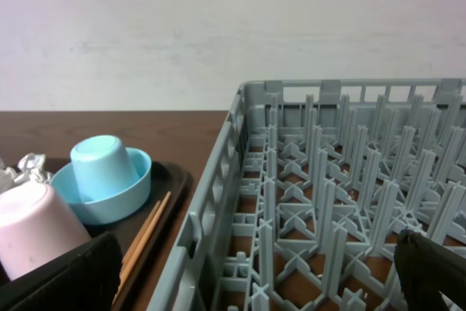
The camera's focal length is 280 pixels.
How far away does the small blue cup at (105, 174) sit from the point where this was shot?
A) 820 millimeters
B) 1335 millimeters
C) 310 millimeters
D) 504 millimeters
-> C)
I'd like to know which is nearer the camera: the brown serving tray at (171, 177) or the light-blue bowl at (100, 212).
A) the light-blue bowl
B) the brown serving tray
-> A)
The small blue cup at (105, 174) width?
A) 62 millimeters
B) 135 millimeters
-> A)
What is the true 3D distance from the brown serving tray at (171, 177) to the small blue cup at (105, 174)?
A) 35 millimeters
B) 101 millimeters
C) 21 millimeters
D) 59 millimeters
-> B)
